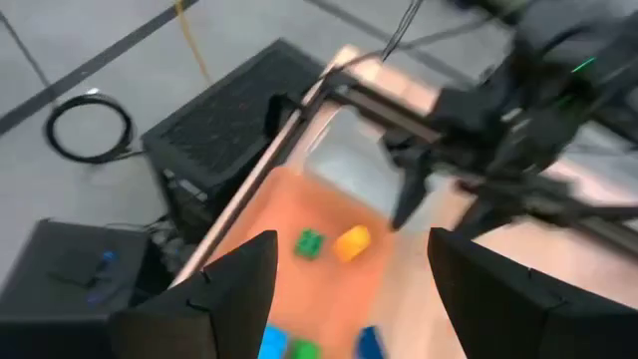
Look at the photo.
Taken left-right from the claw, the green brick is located 29 millimeters to the left.
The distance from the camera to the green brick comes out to 438 millimeters.
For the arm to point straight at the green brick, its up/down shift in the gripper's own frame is 170 millimeters down.
